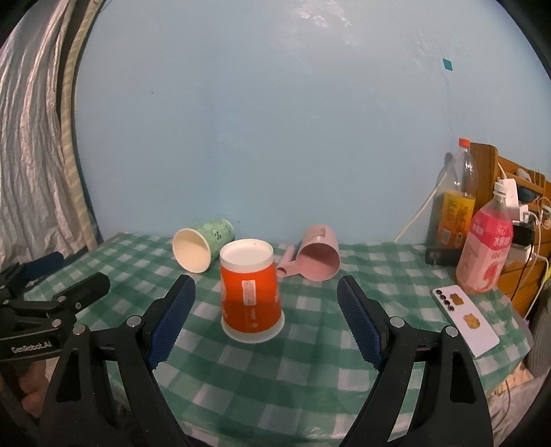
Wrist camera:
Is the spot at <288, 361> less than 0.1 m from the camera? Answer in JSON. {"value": false}
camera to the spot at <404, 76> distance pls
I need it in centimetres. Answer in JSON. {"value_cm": 30.6}
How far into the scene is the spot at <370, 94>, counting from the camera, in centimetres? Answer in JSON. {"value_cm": 34.2}
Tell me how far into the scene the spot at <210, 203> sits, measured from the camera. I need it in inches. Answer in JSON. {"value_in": 19.2}
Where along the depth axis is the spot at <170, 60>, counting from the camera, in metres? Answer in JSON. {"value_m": 0.370}
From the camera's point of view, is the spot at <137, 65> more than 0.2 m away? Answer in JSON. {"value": true}
